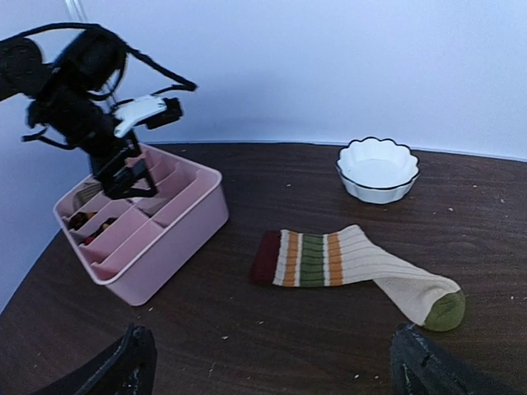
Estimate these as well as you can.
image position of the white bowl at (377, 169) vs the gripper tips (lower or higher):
Higher.
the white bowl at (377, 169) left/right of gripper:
Right.
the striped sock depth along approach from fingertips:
0.222 metres.
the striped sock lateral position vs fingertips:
Right 0.099 metres.
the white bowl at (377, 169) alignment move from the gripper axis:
Right 0.190 metres and down 0.056 metres.
